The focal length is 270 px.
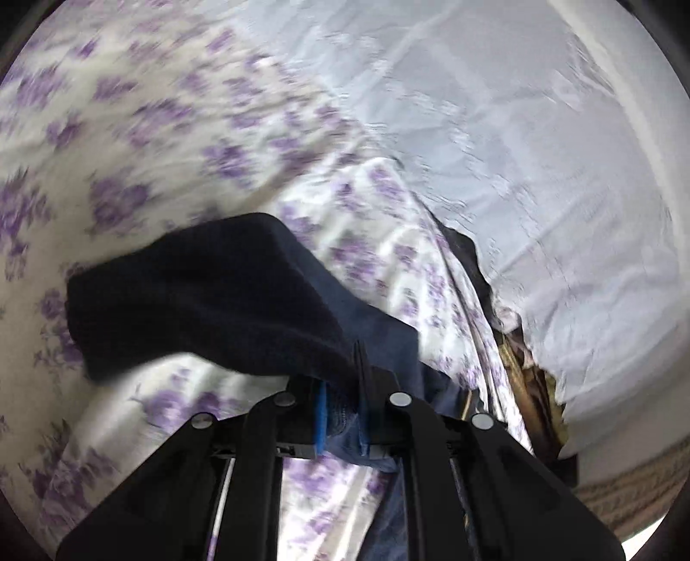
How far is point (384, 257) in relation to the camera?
283 mm

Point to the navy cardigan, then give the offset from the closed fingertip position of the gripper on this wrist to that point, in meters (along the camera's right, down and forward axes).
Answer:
[207,302], offset (-0.065, -0.025, -0.013)

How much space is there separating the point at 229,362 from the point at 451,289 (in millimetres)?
378

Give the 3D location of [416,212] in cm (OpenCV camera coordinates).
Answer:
(11.8, -11.1, 39.3)

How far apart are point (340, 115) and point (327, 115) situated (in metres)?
0.03

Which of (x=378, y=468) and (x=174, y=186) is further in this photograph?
(x=378, y=468)

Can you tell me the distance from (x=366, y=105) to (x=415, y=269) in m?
0.37

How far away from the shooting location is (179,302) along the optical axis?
0.364 feet

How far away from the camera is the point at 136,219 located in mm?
119

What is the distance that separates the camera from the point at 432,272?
35.8cm

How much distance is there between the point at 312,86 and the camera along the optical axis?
38.0 cm

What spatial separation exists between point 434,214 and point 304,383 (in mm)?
514

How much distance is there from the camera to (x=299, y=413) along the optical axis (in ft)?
0.24

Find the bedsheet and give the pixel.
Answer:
(130, 130)

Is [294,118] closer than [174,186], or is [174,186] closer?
[174,186]

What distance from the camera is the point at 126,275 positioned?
0.345 ft

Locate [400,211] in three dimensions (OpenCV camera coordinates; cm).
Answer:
(8.2, -9.9, 35.1)

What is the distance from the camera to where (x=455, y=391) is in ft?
0.97

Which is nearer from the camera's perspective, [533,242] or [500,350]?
[533,242]
